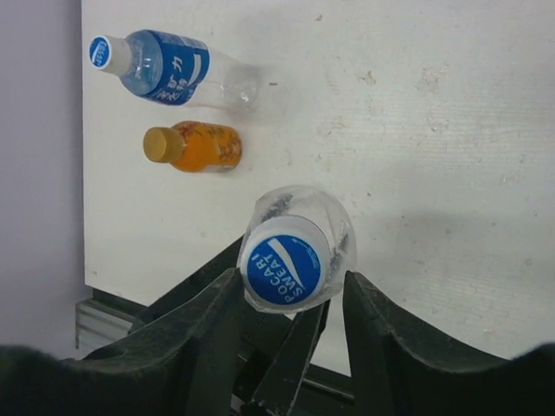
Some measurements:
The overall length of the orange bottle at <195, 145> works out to 12.2 centimetres.
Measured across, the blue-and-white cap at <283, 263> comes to 3.0 centimetres.
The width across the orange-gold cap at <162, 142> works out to 4.5 centimetres.
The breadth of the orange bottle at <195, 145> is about 5.9 centimetres.
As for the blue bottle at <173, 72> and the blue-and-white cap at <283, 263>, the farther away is the blue bottle.
